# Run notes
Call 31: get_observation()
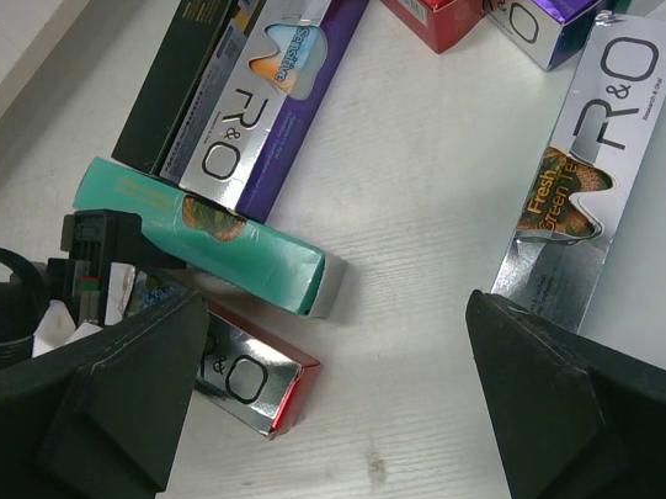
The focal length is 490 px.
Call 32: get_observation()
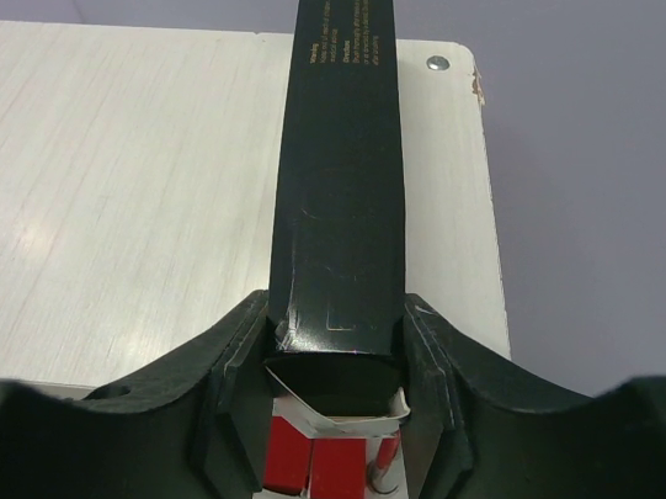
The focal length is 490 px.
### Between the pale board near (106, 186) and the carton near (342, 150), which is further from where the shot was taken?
the pale board

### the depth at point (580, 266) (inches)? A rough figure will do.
16 in

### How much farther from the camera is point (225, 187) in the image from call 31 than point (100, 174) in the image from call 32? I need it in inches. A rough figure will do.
4 in

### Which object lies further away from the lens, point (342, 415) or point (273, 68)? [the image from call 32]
point (273, 68)

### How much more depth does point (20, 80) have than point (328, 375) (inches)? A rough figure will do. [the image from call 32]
5 in

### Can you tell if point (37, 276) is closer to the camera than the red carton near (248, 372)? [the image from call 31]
yes

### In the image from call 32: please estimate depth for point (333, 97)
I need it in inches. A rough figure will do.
6 in

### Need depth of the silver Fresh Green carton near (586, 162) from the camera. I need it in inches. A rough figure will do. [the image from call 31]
10 in

